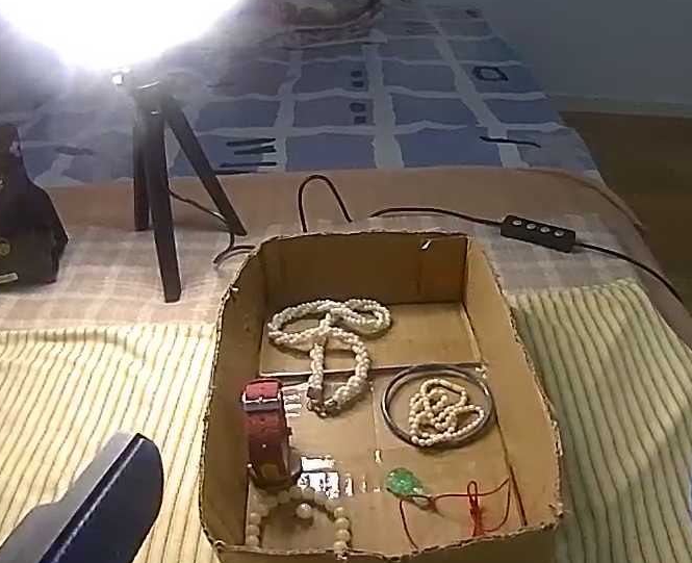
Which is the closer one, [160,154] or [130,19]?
[130,19]

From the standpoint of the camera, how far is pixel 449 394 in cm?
42.1

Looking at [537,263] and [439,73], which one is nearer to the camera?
[537,263]

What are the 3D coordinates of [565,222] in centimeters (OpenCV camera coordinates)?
(21.5, -5.8, 60.2)

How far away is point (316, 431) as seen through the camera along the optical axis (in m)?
0.400

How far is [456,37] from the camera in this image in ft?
4.269

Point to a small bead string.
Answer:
(444, 413)

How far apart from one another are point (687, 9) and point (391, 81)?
3.910 ft

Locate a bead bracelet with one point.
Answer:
(304,512)

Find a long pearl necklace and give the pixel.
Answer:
[330,330]

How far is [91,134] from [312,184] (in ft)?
1.308

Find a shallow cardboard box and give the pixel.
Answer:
[528,351]

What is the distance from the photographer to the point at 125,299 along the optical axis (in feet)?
1.740

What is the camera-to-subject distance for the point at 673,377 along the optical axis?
1.354 feet

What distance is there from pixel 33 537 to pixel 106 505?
15mm

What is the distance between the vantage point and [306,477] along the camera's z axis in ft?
1.211

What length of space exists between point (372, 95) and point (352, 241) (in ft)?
1.863

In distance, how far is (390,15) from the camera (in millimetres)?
1459

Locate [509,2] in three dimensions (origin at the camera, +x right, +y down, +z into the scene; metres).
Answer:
(0.445, -0.781, 1.633)

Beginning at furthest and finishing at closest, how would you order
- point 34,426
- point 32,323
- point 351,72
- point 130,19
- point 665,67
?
point 665,67 > point 351,72 > point 32,323 > point 130,19 > point 34,426

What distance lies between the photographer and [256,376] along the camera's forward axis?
43.8 cm

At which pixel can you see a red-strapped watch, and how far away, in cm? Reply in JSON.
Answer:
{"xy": [267, 429], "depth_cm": 33.6}
